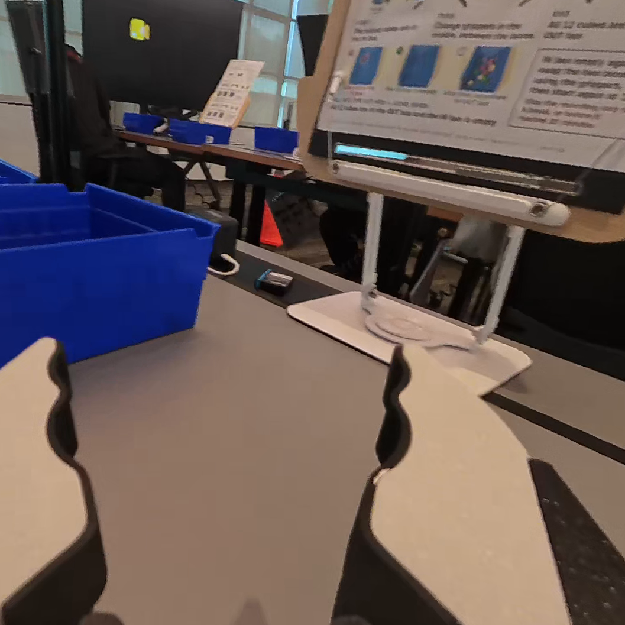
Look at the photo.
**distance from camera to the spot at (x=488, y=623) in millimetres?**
61

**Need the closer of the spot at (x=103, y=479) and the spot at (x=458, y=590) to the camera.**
spot at (x=458, y=590)

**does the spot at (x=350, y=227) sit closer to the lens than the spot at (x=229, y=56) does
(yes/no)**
yes

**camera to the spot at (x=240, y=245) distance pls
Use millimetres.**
798

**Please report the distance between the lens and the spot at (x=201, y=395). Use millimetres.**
355

